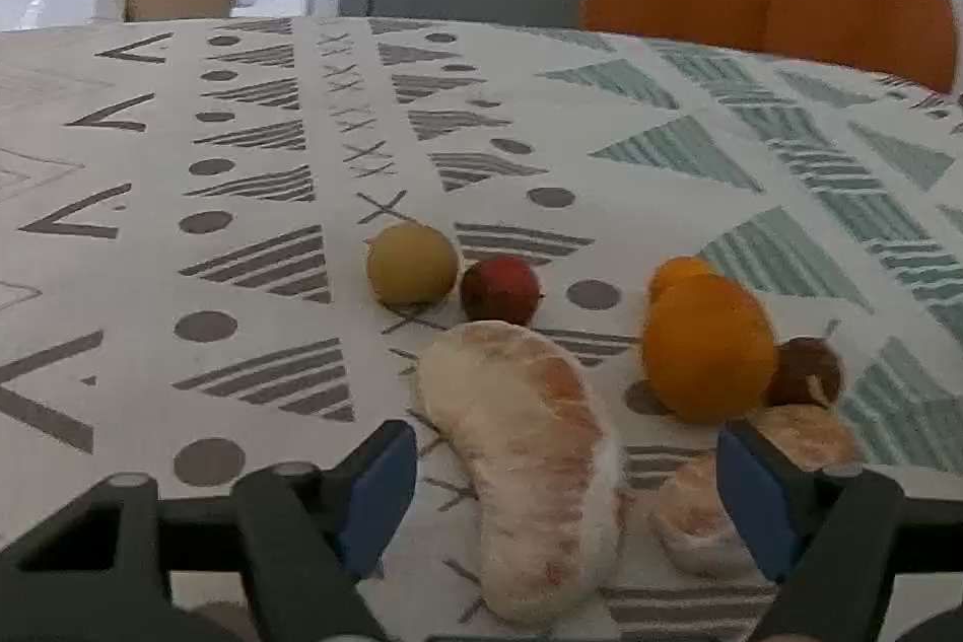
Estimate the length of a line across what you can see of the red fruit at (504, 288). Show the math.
Actual span: about 2.5 cm
Edges: (460, 284), (542, 293)
Apparent span = sqrt((542 - 460)^2 + (293 - 284)^2) = 82 px
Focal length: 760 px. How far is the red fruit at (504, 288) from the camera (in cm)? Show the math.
Depth = focal length * actual span / apparent span = 760 * 2.5 / 82 = 23.2 cm
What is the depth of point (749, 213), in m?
0.317
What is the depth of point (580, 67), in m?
0.421
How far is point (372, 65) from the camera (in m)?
0.378
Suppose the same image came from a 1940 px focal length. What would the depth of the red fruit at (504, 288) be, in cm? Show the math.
Depth = focal length * actual span / apparent span = 1940 * 2.5 / 82 = 59.1 cm
